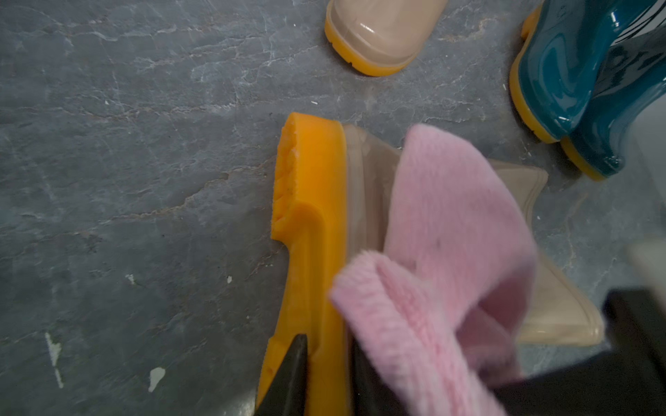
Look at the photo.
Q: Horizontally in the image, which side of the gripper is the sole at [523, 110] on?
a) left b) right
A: b
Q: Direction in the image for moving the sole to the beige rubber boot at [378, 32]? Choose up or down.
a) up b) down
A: a
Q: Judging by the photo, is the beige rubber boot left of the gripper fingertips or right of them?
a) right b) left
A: a
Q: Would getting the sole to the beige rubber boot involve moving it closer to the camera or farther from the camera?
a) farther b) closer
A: b
